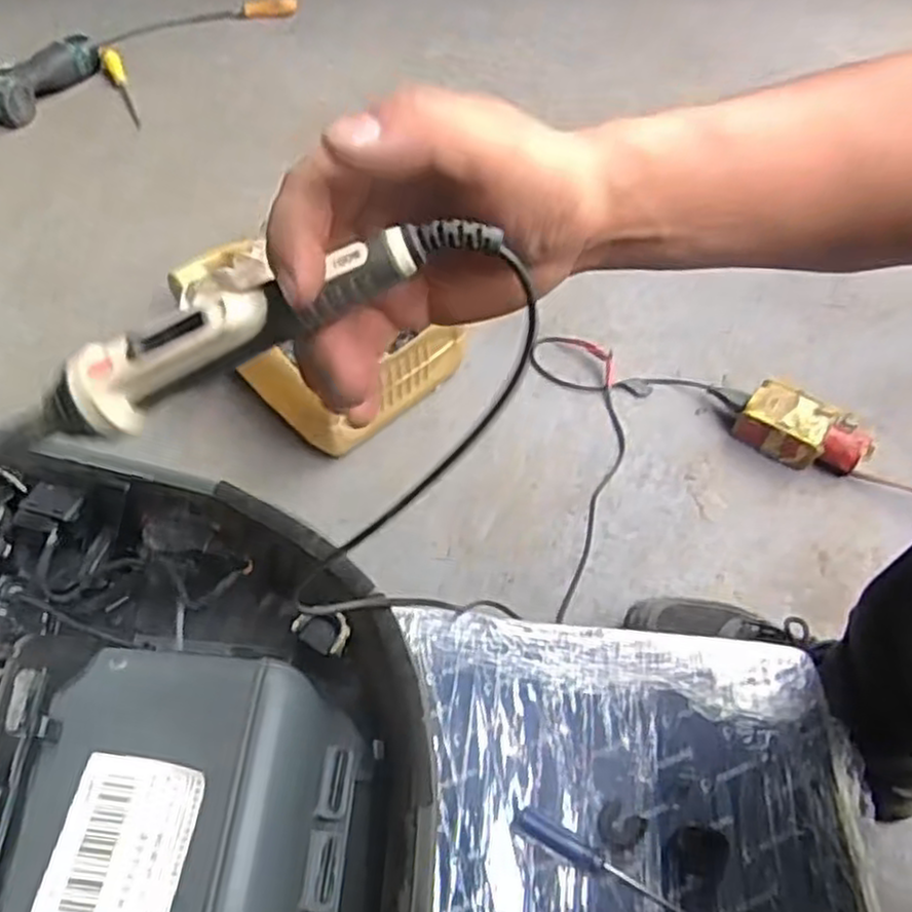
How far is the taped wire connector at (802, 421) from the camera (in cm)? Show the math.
Opposite edges: (743, 403), (860, 464)
Physical size ~ 13.8 cm
Size in the image = sqrt((860 - 743)**2 + (464 - 403)**2) = 132 px
Focal length ~ 750 px
Depth = focal length * physical size / size in the image = 750 * 13.8 / 132 = 78.4 cm
